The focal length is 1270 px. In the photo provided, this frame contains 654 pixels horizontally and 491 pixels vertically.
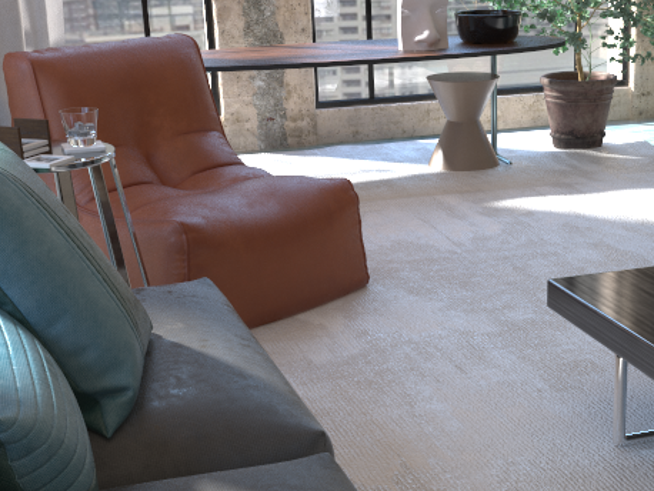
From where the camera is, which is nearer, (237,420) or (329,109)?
(237,420)

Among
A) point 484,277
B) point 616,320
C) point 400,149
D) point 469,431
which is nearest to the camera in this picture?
point 616,320

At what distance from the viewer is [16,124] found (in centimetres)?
318

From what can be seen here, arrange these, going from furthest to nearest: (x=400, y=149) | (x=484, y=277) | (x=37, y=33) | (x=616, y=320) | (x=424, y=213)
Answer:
(x=400, y=149) → (x=37, y=33) → (x=424, y=213) → (x=484, y=277) → (x=616, y=320)

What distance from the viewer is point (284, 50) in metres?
5.72

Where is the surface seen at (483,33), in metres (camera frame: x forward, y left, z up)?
(5.69, -0.70, 0.94)

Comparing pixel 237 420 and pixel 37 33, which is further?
pixel 37 33

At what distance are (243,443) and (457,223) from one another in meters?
2.80

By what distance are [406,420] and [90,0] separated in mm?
3726

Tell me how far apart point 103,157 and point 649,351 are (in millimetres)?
1385

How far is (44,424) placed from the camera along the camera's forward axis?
161 cm

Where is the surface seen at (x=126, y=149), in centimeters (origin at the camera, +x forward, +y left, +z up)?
(402, 61, 29)

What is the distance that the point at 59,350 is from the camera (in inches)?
80.9

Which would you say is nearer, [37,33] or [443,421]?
[443,421]

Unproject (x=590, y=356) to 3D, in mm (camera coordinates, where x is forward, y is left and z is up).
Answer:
(3318, -701, -292)

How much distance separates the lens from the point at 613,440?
2756 millimetres

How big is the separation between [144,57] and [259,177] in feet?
1.70

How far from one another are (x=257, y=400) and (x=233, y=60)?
135 inches

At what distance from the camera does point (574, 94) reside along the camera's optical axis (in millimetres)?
5959

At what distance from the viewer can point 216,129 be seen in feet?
14.1

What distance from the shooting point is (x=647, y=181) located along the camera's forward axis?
532cm

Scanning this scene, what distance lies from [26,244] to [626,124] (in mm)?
5148

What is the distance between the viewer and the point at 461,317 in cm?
369
